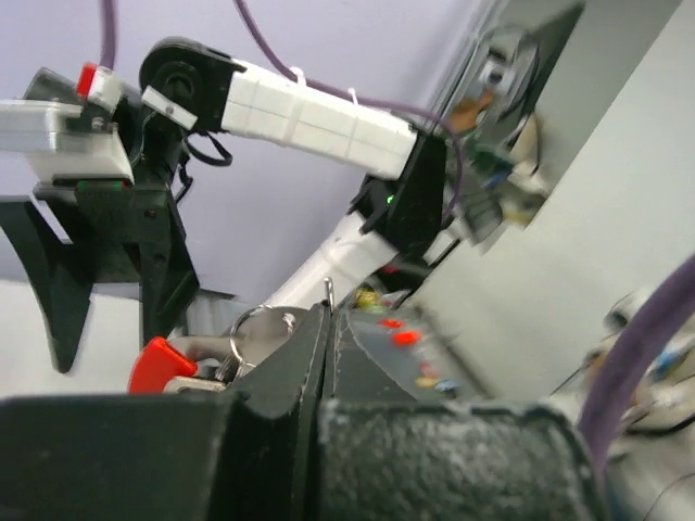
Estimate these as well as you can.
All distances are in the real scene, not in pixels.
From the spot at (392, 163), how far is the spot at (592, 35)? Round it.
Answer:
2.58m
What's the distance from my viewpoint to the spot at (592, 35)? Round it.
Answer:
2.31m
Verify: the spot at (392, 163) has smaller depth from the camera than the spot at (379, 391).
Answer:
no
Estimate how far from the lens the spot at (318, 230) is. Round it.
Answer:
0.82m
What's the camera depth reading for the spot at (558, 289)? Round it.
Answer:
2.23m
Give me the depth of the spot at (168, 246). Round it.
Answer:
0.29m
